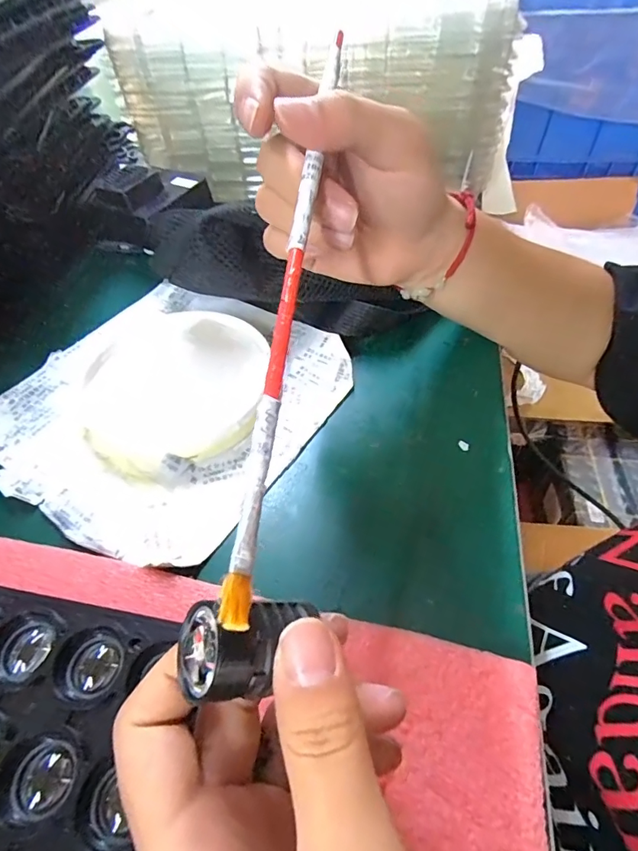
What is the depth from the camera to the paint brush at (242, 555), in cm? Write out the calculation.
Opposite edges: (338, 33), (238, 631)
Physical size parallel to the image plane ~ 20.5 cm
Apparent size = sqrt((338 - 238)**2 + (631 - 33)**2) = 606 px
Focal length ~ 450 px
Distance from the camera = focal length * physical size / apparent size = 450 * 20.5 / 606 = 15.2 cm
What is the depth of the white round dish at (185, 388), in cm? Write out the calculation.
Opposite edges: (79, 399), (261, 398)
Physical size parallel to the image plane ~ 11.8 cm
Apparent size = sqrt((261 - 79)**2 + (399 - 398)**2) = 182 px
Distance from the camera = focal length * physical size / apparent size = 450 * 11.8 / 182 = 29.2 cm
